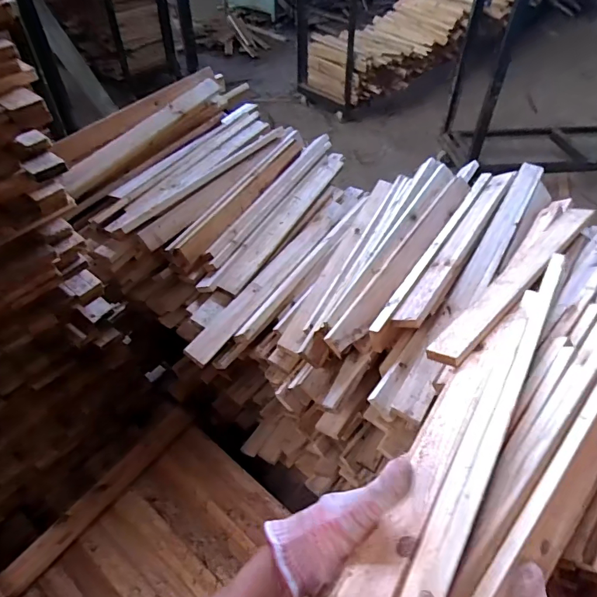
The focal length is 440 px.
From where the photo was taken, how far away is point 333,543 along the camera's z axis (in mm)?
373

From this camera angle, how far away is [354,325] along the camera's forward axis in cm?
65.8

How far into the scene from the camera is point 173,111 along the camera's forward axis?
1021mm

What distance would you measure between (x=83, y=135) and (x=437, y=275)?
783 millimetres

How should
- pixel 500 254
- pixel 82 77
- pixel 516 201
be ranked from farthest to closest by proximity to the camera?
pixel 82 77 → pixel 516 201 → pixel 500 254

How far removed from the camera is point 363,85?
2571 millimetres

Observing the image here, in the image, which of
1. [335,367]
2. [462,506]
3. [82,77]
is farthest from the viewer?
[82,77]

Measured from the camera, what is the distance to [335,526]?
14.60 inches

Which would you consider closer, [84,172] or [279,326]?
[279,326]

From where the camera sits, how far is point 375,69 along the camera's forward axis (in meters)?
2.52

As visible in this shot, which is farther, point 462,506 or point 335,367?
point 335,367

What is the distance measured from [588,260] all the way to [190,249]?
68.5 cm

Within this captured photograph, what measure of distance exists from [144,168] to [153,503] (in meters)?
0.69

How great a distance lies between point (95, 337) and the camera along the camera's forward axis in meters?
0.75

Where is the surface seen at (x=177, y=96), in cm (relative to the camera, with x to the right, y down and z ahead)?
(-28.6, -47.8, 104.4)

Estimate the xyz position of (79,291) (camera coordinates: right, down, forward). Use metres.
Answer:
(-0.353, -0.012, 0.711)

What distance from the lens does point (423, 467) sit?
1.385 ft

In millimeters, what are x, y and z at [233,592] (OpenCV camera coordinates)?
(-51, 232, 349)

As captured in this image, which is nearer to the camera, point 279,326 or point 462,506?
point 462,506

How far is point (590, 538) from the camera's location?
41.9 cm

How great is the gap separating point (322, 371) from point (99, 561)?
0.53m

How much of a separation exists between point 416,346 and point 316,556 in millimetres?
344

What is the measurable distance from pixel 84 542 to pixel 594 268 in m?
0.98
